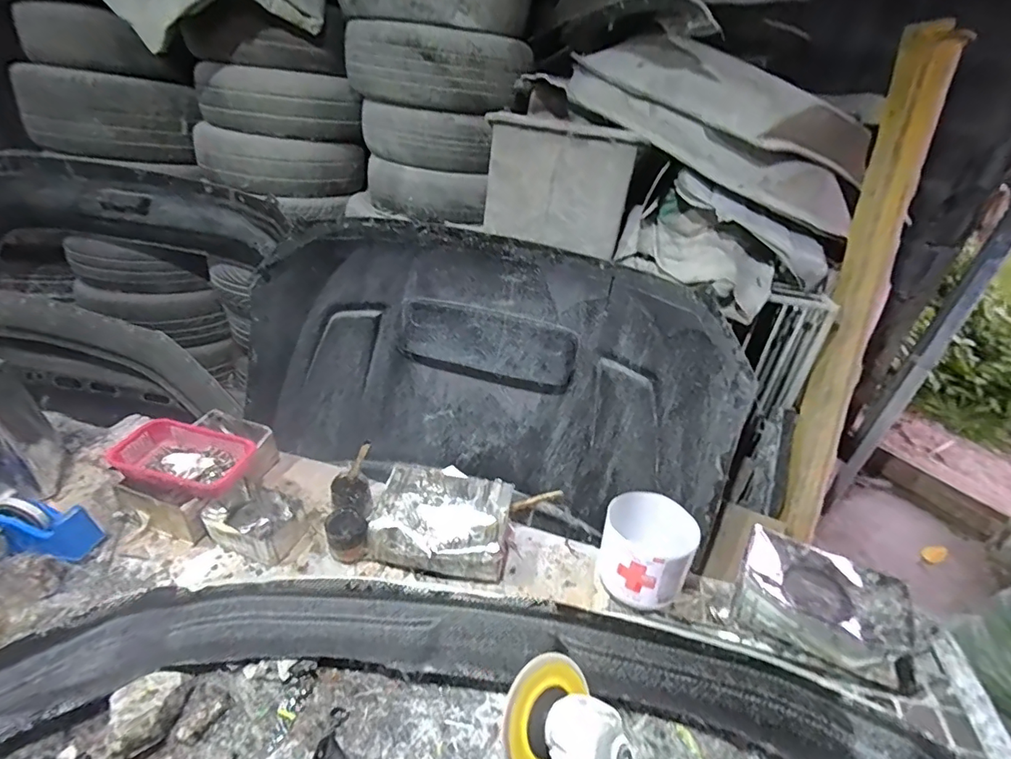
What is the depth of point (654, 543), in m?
0.777
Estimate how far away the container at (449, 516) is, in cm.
89.6
